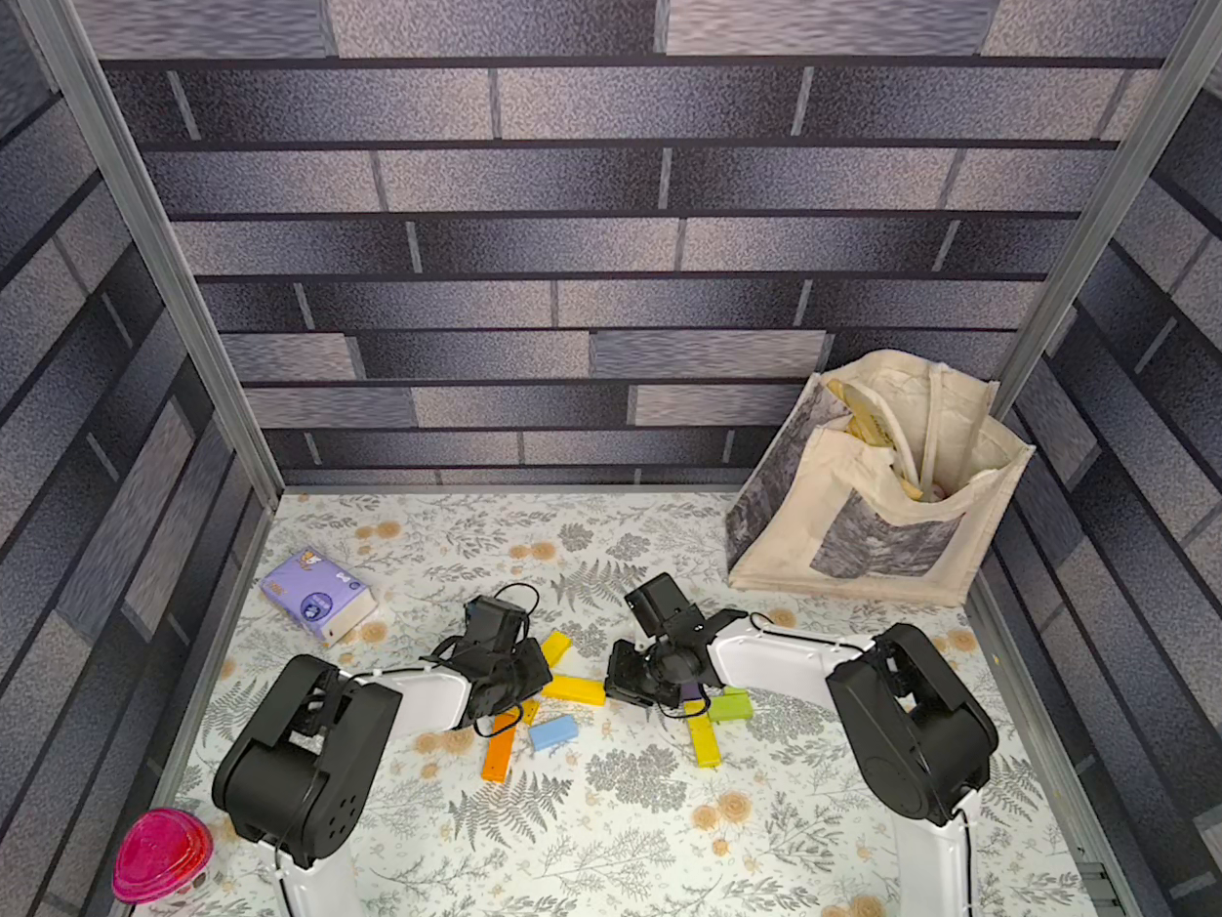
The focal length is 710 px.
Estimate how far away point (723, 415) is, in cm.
116.8
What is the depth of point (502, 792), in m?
0.903
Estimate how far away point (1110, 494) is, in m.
0.894
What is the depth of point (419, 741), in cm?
93.9
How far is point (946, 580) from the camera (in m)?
1.053
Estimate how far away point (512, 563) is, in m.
1.139
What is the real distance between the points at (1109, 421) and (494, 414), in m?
0.854
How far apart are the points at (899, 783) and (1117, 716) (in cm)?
55.1
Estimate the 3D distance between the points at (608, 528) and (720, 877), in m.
0.563
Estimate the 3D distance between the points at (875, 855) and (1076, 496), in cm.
55.4
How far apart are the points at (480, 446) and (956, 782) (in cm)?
88.6
